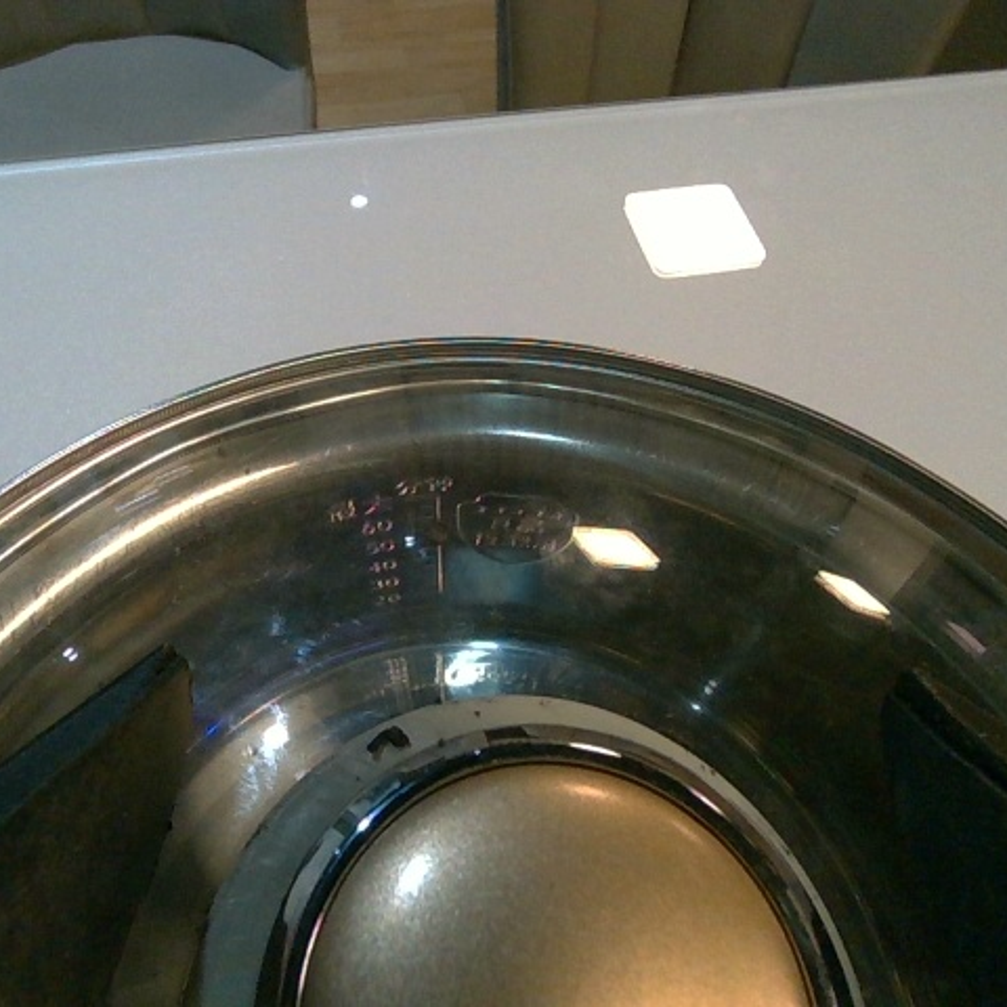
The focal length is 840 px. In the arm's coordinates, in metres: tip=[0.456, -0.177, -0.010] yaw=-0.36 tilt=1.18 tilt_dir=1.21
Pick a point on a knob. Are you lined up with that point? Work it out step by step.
Knob: pixel (563, 884)
Going straight down, the gripper lands at: (460, 965)
Offset right in the picture ≈ 0.001 m
Offset up in the picture ≈ -0.025 m (measured parallel to the ground, though from here the point appears above the landing spot)
Picture right, in the arm's axes = (cos(yaw), sin(yaw)) = (cos(-0.36), sin(-0.36)) = (0.936, -0.352)
Picture up, in the arm's axes = (-sin(yaw), cos(yaw)) = (0.352, 0.936)
Move = offset right × picture right + offset up × picture up = 0.001 × (0.936, -0.352) + (-0.025) × (0.352, 0.936) = (-0.008, -0.024) m
New position = tip + move = (0.456, -0.177) + (-0.008, -0.024) = (0.448, -0.201) m
Distance to move = √((-0.008)² + (-0.024)²) = 0.025 m
Lined up (within 0.02 m)? 0.025 ≥ 0.02, so no
